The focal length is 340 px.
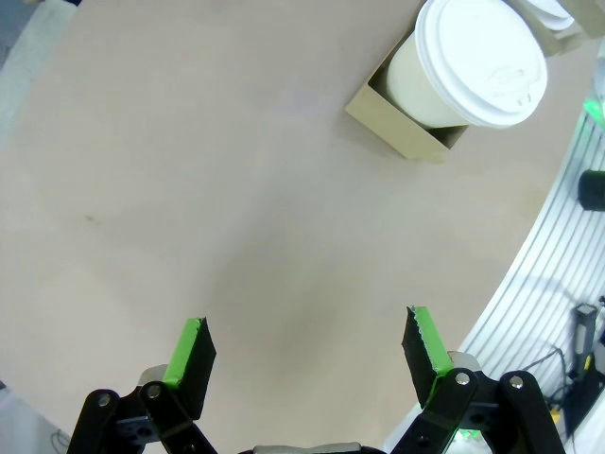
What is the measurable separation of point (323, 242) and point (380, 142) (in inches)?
4.54

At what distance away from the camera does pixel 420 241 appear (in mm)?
343

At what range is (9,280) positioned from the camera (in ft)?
1.044

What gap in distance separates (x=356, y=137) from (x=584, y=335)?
1.985 feet

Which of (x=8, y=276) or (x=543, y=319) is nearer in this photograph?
(x=8, y=276)

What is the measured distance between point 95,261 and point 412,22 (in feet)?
1.426

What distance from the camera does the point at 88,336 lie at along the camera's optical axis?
33.3 cm

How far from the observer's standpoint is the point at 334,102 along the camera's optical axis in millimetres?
321

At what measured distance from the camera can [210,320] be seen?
339 mm

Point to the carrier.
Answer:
(406,132)

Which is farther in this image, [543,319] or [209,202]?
[543,319]

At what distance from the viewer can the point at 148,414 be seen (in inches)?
3.24

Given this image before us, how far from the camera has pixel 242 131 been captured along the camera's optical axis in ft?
1.049

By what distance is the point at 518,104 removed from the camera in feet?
0.520

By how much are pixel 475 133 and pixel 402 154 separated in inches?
3.68

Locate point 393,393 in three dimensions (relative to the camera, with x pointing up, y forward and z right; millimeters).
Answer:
(-190, 364, 108)

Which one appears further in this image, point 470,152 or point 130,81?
point 470,152

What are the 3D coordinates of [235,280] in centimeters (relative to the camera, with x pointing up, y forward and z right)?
(-4.8, 33.6, -6.6)
